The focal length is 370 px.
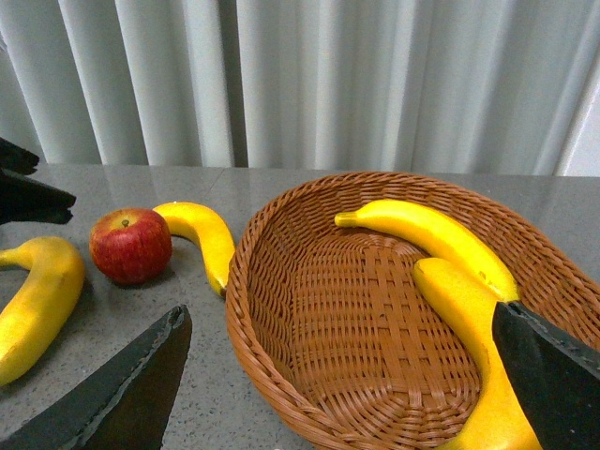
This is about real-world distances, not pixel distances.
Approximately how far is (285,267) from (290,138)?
356 mm

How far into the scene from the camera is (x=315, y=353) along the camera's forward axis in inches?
10.65

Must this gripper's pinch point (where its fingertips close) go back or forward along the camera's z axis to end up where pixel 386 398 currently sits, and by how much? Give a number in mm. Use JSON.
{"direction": "forward", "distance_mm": 141}

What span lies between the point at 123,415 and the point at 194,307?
0.268m

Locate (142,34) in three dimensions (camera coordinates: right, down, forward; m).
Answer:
(-0.233, -0.286, 0.542)

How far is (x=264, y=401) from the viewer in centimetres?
25.0

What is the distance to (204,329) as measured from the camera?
30.7 cm

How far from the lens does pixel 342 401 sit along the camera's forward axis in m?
0.238

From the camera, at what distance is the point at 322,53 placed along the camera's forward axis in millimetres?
545

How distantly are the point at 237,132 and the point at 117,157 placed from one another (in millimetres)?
218

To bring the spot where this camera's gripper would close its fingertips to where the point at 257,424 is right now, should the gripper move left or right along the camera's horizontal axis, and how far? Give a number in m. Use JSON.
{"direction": "left", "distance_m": 0.036}

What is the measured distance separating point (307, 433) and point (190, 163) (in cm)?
58.8

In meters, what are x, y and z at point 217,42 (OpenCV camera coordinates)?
(-0.121, -0.273, 0.542)

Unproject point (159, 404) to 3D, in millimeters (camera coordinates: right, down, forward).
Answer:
(-32, 40, 84)

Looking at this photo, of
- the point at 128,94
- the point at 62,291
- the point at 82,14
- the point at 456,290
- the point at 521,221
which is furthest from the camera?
the point at 128,94

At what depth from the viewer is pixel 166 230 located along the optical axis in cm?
36.3

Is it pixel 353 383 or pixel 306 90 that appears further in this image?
pixel 306 90

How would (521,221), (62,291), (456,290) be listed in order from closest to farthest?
(456,290), (62,291), (521,221)

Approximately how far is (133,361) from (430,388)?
0.736ft

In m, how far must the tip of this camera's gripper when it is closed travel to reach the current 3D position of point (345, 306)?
0.220

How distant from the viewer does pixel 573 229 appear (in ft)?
1.495

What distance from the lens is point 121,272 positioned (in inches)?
13.05

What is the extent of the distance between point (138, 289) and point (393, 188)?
11.10 inches

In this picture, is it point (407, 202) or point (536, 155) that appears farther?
point (536, 155)

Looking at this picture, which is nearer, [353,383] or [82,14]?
[353,383]

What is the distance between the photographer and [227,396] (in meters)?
0.255

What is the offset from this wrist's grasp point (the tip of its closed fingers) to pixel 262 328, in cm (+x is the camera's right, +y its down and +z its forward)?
(-3.4, 4.6, 15.8)
